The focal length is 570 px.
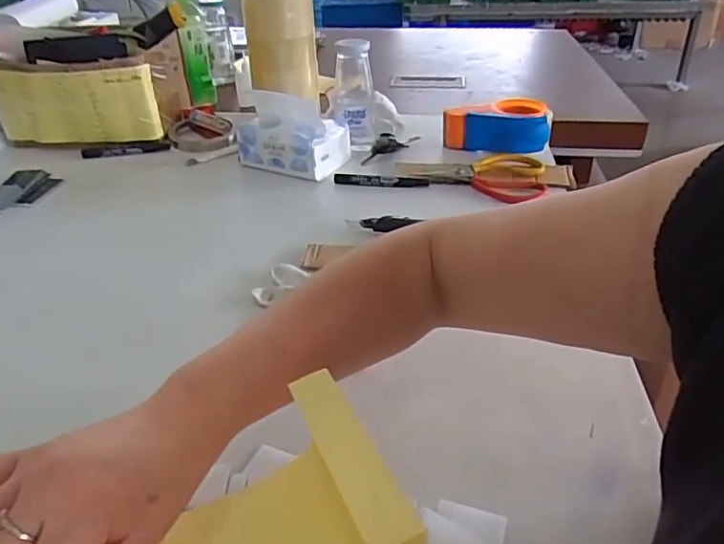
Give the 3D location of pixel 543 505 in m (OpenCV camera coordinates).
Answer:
(0.120, 0.154, 0.383)

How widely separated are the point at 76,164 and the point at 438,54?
91.9 centimetres

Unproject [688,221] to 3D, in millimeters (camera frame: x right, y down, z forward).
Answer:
(149, -23, 257)

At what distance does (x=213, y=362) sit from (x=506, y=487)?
216 millimetres

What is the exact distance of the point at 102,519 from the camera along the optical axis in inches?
10.23

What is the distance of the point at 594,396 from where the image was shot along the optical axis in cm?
45.6

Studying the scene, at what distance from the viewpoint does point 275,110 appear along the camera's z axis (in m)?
0.797

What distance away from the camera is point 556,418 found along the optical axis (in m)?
0.443

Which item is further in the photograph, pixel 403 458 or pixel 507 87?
pixel 507 87

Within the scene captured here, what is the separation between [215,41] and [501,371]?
960 mm

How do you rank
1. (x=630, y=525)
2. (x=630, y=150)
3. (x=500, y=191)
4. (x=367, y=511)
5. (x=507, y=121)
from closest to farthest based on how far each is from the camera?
(x=367, y=511)
(x=630, y=525)
(x=500, y=191)
(x=507, y=121)
(x=630, y=150)

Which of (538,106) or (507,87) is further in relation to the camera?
(507,87)

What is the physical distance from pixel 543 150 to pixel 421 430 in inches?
22.27

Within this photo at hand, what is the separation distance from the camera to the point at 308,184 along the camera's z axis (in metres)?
0.796

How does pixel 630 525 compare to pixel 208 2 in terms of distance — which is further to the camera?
pixel 208 2

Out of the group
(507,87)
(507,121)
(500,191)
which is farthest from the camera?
(507,87)

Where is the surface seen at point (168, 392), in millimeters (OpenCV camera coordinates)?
(-105, 65, 315)

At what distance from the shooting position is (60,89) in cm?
82.7

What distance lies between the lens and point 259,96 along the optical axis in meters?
0.798

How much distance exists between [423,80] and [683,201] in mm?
1001

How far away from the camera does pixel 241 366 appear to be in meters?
0.334

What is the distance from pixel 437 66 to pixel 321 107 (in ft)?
1.191

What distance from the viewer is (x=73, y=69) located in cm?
82.1
